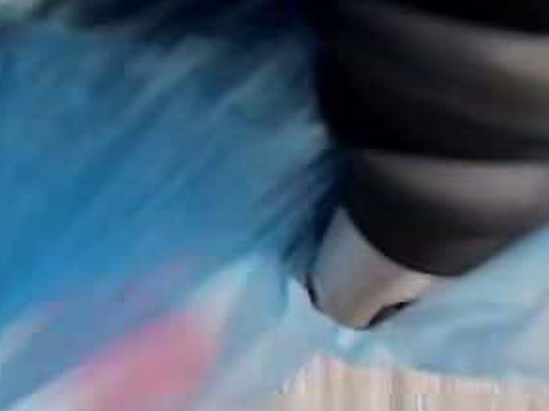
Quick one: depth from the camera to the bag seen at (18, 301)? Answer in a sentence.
That's 10.3 cm.
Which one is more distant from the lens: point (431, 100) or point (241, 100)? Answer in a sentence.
It would be point (241, 100).
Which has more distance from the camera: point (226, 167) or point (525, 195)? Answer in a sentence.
That's point (226, 167).
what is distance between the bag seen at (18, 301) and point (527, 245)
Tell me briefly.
approx 8.6 cm
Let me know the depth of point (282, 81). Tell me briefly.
Somewhere near 9.0 cm.
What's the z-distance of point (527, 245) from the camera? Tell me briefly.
8.5 cm.
